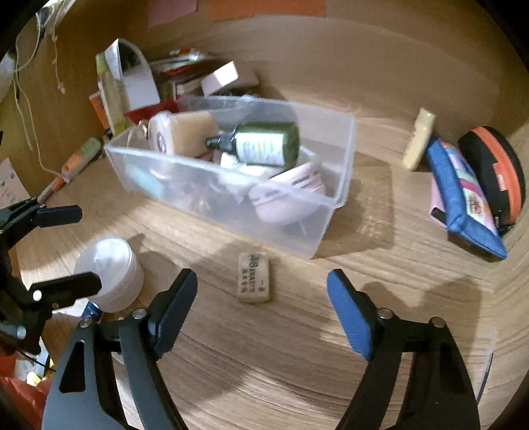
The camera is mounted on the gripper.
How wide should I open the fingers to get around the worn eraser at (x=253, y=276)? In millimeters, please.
About 24 millimeters across.
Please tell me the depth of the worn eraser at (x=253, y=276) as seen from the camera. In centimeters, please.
I'd estimate 15.0 centimeters.
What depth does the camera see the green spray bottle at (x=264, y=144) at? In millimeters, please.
Roughly 160 millimeters from the viewpoint.
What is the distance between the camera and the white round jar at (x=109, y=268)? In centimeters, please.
The camera is 12.7 centimeters from the white round jar at (x=109, y=268).
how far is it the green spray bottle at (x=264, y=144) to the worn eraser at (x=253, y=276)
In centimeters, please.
Straight line: 10.5 centimeters.
